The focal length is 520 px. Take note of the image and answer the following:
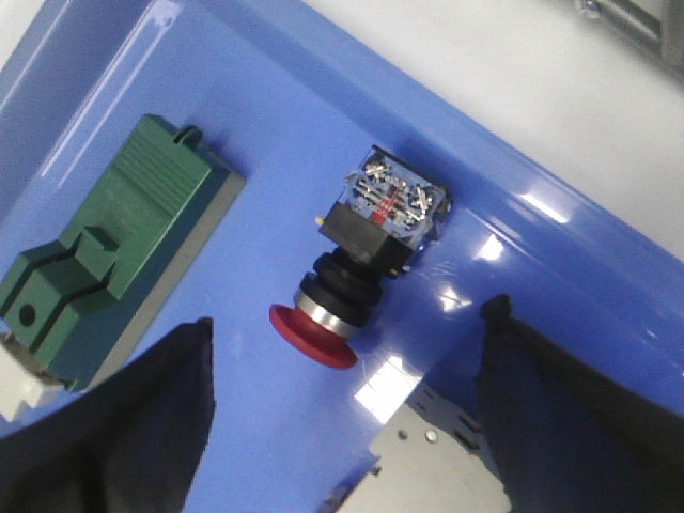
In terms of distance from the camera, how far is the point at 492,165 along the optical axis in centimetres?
17.9

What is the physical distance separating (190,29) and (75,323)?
146mm

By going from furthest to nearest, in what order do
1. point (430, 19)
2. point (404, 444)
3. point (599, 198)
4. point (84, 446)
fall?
point (430, 19), point (599, 198), point (404, 444), point (84, 446)

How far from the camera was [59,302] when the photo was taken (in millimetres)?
209

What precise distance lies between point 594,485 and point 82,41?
0.275 m

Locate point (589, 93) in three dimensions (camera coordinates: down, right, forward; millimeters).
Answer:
(-53, 94, 201)

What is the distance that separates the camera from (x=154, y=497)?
0.280 ft

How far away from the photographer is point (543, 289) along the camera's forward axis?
0.649 ft

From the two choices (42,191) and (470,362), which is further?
(42,191)

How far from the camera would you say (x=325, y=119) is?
230mm

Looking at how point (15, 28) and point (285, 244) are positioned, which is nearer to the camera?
point (285, 244)

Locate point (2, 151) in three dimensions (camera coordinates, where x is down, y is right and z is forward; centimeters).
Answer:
(-4.0, -16.8, 26.1)

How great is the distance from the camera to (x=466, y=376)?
0.667ft

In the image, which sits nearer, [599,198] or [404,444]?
[404,444]

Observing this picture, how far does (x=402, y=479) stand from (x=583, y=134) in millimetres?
141

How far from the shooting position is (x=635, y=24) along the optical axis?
17.6cm

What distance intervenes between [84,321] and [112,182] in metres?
0.059

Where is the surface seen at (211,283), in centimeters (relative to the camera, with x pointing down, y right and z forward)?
(2.4, -6.1, 24.1)

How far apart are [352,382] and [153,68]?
0.179 metres

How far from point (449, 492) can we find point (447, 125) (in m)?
0.121

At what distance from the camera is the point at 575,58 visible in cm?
20.3

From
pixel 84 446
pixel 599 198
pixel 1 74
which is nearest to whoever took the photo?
pixel 84 446

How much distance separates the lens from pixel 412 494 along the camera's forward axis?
170 millimetres
